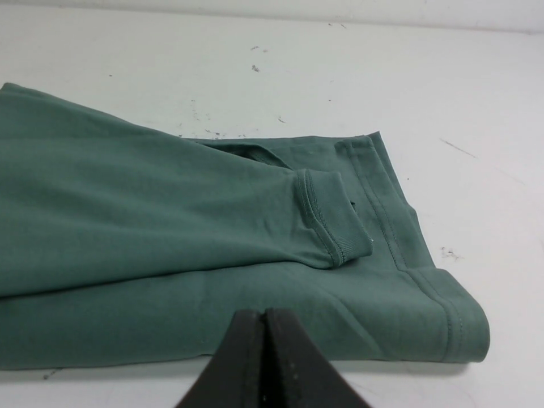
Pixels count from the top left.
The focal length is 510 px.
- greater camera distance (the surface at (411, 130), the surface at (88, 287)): surface at (411, 130)
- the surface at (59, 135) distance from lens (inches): 13.8
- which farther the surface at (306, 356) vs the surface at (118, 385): surface at (118, 385)
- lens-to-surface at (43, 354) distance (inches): 10.0
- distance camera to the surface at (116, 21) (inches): 28.7
